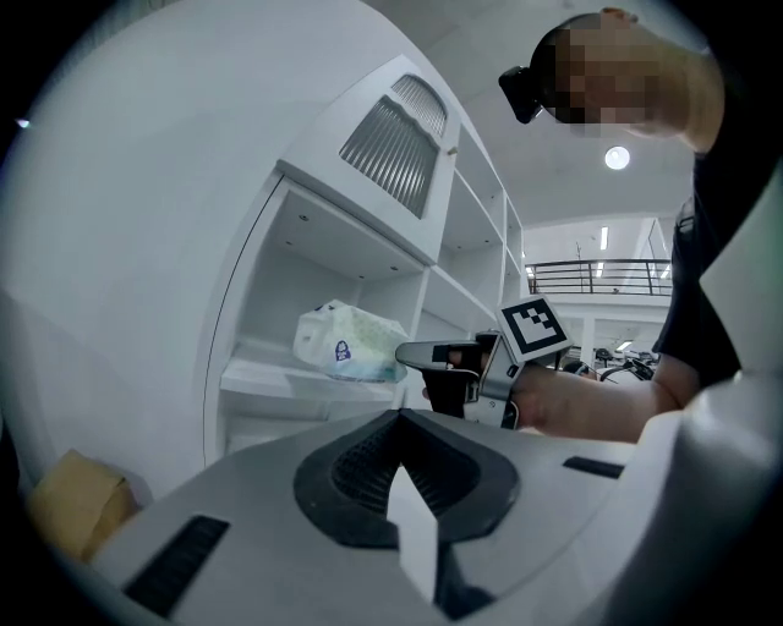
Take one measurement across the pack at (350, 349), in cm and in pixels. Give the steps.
Real size: about 8.2 cm
Edges: (339, 378), (365, 311)
Size in the image = sqrt((365 - 339)^2 + (378 - 311)^2) = 72 px
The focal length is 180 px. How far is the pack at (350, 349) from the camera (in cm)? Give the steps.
Distance = focal length * real size / size in the image = 180 * 8.2 / 72 = 20.5 cm
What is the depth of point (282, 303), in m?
0.383
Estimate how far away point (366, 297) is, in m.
0.473
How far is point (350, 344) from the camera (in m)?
0.204
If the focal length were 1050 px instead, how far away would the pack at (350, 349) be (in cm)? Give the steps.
Distance = focal length * real size / size in the image = 1050 * 8.2 / 72 = 119.6 cm
